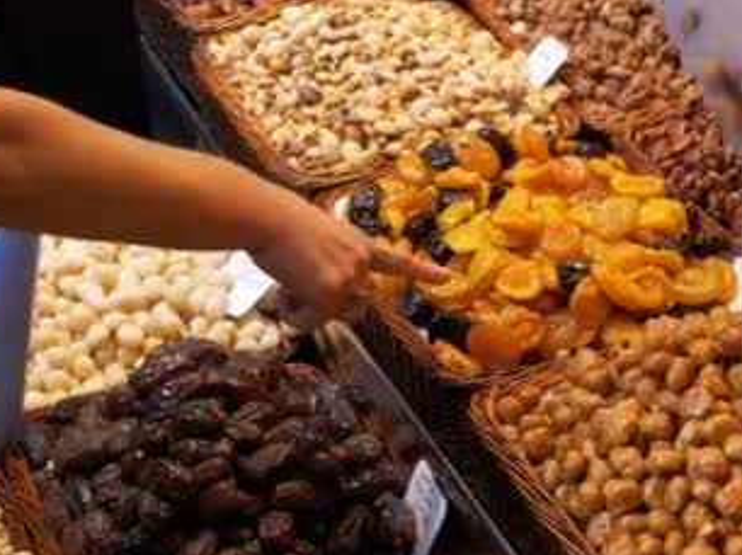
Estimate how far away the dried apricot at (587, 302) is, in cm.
297.7
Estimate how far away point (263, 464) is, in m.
2.660
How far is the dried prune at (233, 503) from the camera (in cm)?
262.1
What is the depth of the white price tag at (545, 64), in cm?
374.2
